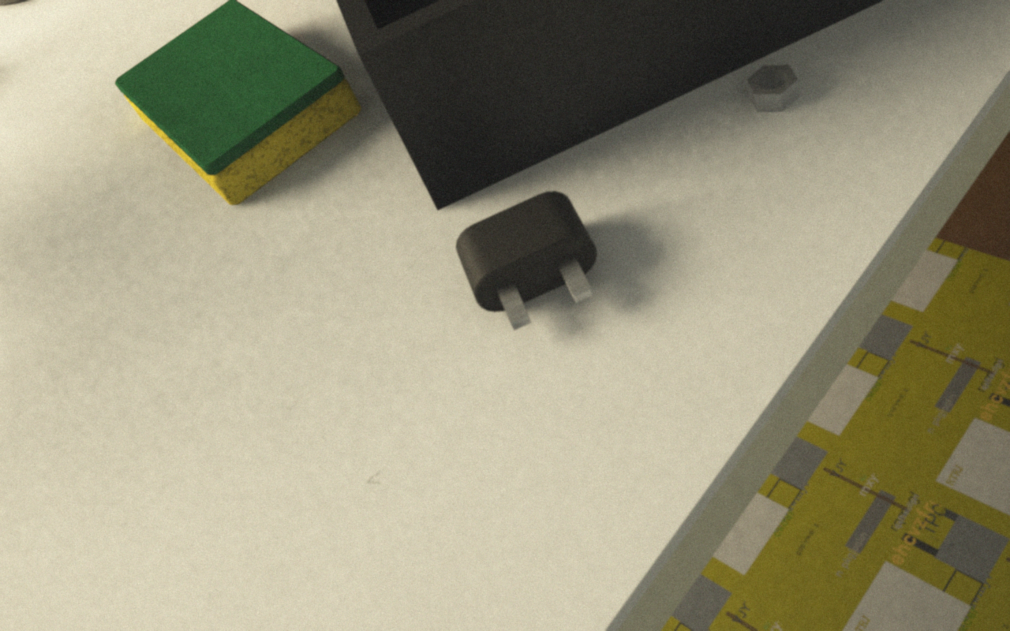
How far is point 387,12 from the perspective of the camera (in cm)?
47.3

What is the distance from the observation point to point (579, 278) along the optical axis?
1.035ft

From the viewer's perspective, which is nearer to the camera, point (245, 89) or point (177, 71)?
point (245, 89)

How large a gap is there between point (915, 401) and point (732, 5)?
107.5cm

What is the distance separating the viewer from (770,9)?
1.180 ft

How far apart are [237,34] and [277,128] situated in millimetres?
80

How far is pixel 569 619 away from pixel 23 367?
259 mm

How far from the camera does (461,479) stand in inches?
11.66

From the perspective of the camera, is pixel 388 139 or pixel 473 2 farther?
pixel 388 139

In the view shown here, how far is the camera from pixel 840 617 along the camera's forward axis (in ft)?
3.785

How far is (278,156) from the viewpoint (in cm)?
41.6

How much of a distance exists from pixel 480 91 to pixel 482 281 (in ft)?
0.240

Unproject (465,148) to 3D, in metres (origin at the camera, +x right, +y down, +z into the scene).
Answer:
(-0.015, -0.062, 0.360)

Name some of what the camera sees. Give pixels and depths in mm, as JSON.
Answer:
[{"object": "plug", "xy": [527, 255], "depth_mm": 318}, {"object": "nut", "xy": [776, 81], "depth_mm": 359}]

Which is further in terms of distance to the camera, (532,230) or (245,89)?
(245,89)

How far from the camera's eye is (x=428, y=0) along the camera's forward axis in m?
0.469

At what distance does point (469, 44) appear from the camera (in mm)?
331

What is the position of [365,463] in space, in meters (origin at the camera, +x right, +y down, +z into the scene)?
(-0.045, 0.047, 0.311)
